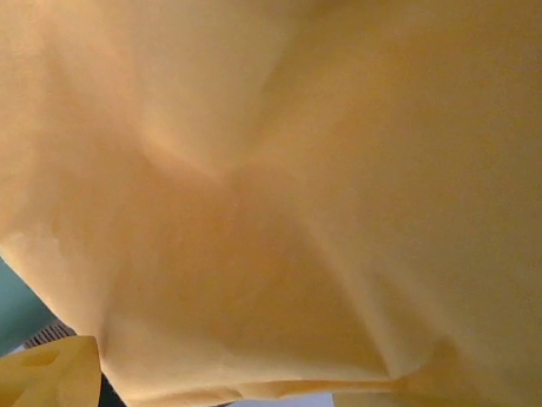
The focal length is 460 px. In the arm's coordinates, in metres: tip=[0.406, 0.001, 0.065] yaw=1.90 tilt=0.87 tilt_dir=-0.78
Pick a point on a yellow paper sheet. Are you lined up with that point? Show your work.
Yellow paper sheet: at (263, 249)
Where the gripper would land if it went straight down: (216, 359)
Gap right in the picture: about -0.002 m
Gap up in the picture: about 0.024 m
Picture right, in the arm's axes = (cos(yaw), sin(yaw)) = (cos(1.90), sin(1.90)) = (-0.323, 0.946)
Picture up, in the arm's axes = (-sin(yaw), cos(yaw)) = (-0.946, -0.323)
Move = gap right * picture right + gap up * picture up = -0.002 * (-0.323, 0.946) + 0.024 * (-0.946, -0.323) = (-0.022, -0.010) m
Goal = tip + move = (0.406, 0.001) + (-0.022, -0.010) = (0.384, -0.009) m
Length of the move = sqrt((-0.022)^2 + (-0.010)^2) = 0.024 m
Lined up (within 0.02 m)? 0.024 >= 0.02, so no
